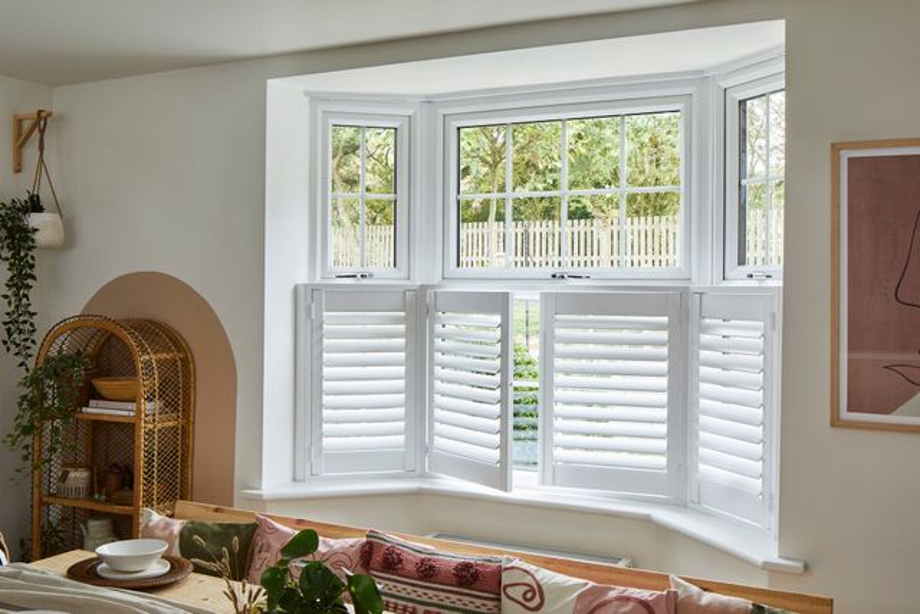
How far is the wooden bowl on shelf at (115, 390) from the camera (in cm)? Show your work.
Endpoints: (91, 384), (139, 384)
Real size ≈ 21.3 cm
Size in pixels = 139 − 91 = 48 px
Focal length ≈ 880 px
Depth = focal length × real size / size in pixels = 880 × 21.3 / 48 = 390.5 cm
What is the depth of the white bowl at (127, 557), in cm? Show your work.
Endpoints: (95, 552), (168, 546)
Real size ≈ 20.0 cm
Size in pixels = √((168 − 95)² + (552 − 546)²) = 73 px
Depth = focal length × real size / size in pixels = 880 × 20.0 / 73 = 241.1 cm
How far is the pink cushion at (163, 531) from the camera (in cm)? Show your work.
Endpoints: (142, 508), (180, 555)
Real size ≈ 20.4 cm
Size in pixels = √((180 − 142)² + (555 − 508)²) = 60 px
Depth = focal length × real size / size in pixels = 880 × 20.4 / 60 = 299.2 cm
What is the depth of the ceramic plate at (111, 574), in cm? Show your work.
Endpoints: (95, 572), (171, 567)
Real size ≈ 20.7 cm
Size in pixels = √((171 − 95)² + (572 − 567)²) = 76 px
Depth = focal length × real size / size in pixels = 880 × 20.7 / 76 = 239.7 cm
